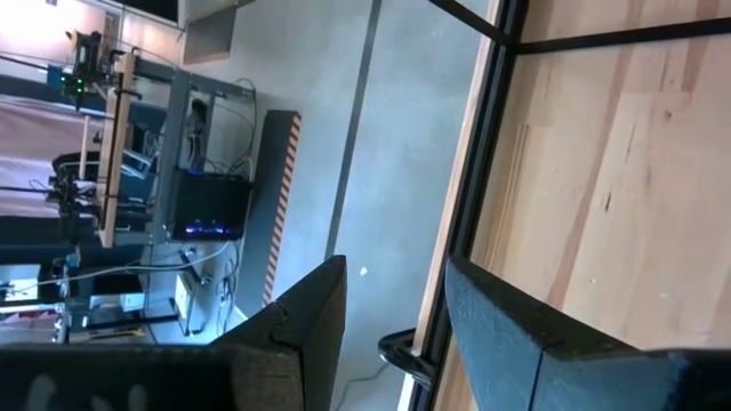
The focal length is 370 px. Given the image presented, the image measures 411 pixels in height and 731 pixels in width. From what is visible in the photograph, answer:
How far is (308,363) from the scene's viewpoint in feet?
0.199

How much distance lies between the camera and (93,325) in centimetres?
318.2

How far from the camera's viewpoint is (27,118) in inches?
118.72

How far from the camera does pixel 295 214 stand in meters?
2.300

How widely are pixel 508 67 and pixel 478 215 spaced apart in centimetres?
14.6

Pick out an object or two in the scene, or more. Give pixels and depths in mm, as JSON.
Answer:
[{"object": "bench", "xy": [640, 183], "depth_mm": 276}]

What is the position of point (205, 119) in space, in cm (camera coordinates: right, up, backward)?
(-126.4, 69.3, -286.0)

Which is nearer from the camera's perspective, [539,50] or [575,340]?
[575,340]

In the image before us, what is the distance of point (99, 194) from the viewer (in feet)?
8.374

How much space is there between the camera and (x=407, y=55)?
65.68 inches

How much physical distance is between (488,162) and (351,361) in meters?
1.667

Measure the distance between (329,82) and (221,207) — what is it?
1.271 meters

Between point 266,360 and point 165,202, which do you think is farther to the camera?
point 165,202

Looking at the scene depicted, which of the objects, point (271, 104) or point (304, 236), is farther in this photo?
point (271, 104)

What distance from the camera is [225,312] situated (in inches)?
117.66

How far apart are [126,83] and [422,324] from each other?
276.5 centimetres

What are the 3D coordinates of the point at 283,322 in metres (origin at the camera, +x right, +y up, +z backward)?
(-0.015, -0.020, -0.066)

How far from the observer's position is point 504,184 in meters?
0.358
